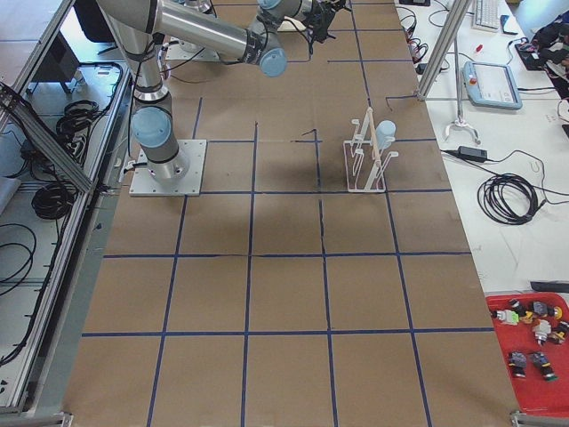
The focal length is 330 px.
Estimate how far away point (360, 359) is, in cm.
90.9
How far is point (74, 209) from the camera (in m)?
1.913
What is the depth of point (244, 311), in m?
0.976
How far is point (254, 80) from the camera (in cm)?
148.2
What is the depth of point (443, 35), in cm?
117.0
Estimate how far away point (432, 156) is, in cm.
125.4
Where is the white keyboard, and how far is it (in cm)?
(487, 19), 176.6 cm
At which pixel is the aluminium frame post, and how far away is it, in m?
(438, 53), 1.214 m
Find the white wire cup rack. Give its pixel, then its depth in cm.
(364, 171), 121.0 cm
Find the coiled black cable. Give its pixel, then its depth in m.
(508, 198), 1.244 m
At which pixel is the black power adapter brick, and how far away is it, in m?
(471, 153), 1.330 m
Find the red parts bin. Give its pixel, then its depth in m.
(532, 328), 1.000 m
